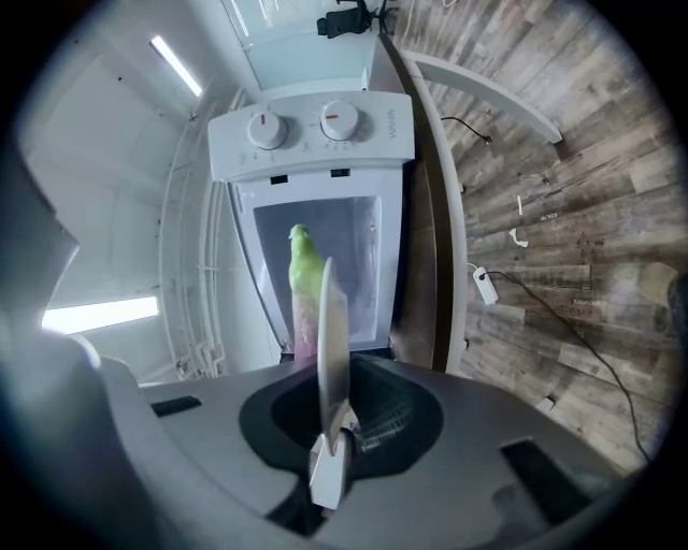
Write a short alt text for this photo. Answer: Gripper in front of a white microwave
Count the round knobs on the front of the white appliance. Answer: There are two round knobs on the appliance.
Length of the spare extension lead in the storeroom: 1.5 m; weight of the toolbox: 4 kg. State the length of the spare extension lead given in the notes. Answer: The spare extension lead is 1.5 m long.
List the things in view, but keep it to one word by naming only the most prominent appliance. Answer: Microwave
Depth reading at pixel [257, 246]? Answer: Roughly 8.6 inches from the viewpoint.
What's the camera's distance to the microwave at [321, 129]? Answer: The microwave at [321, 129] sits about 5.3 inches away.
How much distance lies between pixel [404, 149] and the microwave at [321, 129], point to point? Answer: approx 3.6 inches
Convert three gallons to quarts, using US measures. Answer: 12 quarts
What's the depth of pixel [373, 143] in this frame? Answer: It's 5.7 inches away.
